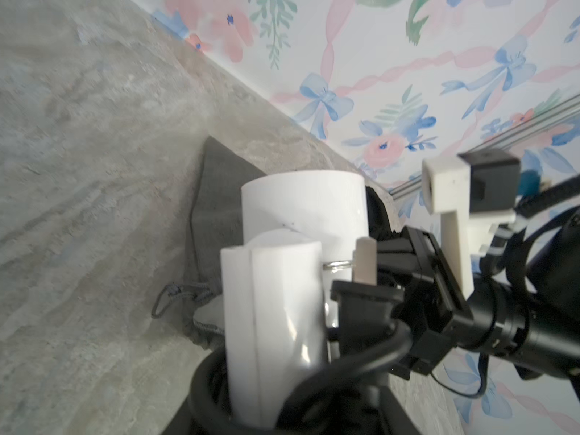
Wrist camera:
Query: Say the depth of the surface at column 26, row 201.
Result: 190mm.
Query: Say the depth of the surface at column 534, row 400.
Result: 565mm.
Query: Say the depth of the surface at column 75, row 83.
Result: 248mm.
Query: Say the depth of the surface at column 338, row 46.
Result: 457mm.
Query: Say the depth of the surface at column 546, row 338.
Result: 174mm.
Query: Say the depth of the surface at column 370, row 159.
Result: 751mm.
